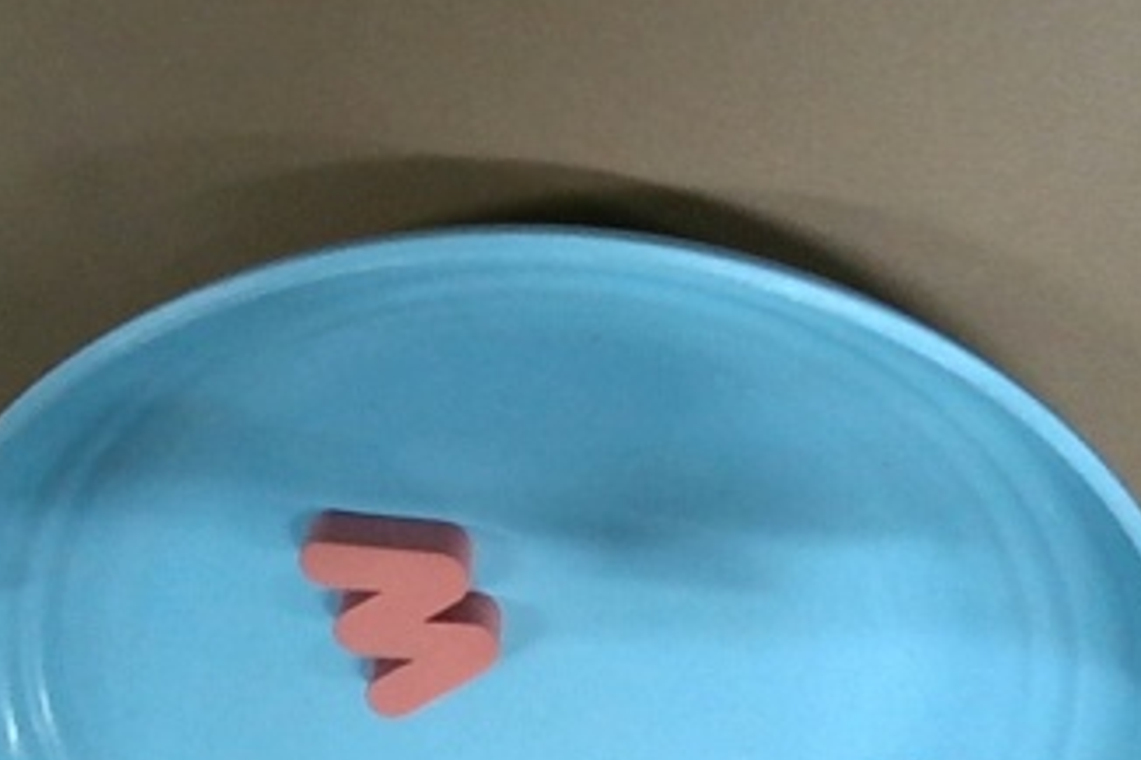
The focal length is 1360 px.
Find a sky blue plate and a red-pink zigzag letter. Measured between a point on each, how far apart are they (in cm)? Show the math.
Sky blue plate: at (897, 516), depth ~ 19.7 cm
Red-pink zigzag letter: at (404, 607), depth ~ 20.5 cm
Difference in the image plane ~ 7.4 cm
Depth difference = 20.5 - 19.7 = 0.8 cm
Straight-line distance = sqrt(difference in the image plane**2 + depth difference**2) = sqrt(7.4**2 + 0.8**2) = 7.4 cm
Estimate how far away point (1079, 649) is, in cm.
20.3
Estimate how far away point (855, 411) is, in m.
0.187
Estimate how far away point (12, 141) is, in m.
0.182
